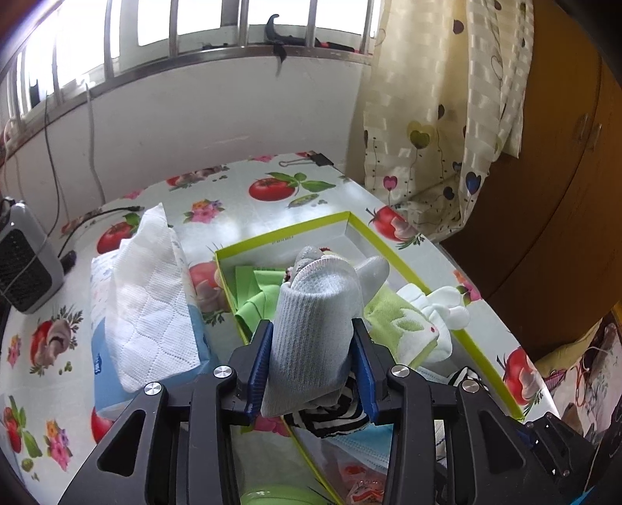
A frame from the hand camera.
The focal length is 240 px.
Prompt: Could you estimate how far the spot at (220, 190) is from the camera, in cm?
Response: 32.9 cm

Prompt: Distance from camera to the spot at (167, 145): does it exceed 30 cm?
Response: yep

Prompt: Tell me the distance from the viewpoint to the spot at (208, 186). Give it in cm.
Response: 33.8 cm

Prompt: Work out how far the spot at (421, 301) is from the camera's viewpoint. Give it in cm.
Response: 16.5 cm

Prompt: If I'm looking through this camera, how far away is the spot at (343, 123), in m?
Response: 0.513 m

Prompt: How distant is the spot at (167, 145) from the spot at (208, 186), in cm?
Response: 19.0 cm

